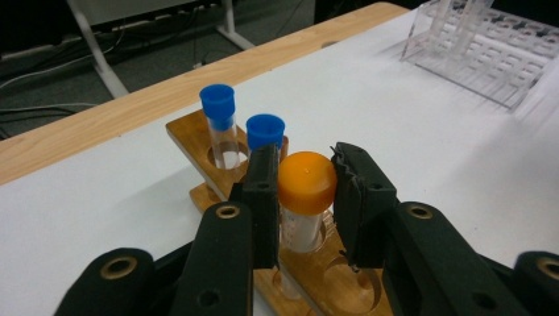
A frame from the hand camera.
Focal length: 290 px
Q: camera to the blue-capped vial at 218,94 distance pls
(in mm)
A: about 136 mm
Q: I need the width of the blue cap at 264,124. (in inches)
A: about 0.5 in
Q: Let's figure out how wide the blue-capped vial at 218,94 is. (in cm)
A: about 1.3 cm
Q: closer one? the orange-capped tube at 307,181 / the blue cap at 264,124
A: the orange-capped tube
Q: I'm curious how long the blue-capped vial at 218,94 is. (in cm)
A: about 4.4 cm
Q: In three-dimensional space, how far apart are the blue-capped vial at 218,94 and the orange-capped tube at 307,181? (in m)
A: about 0.073 m
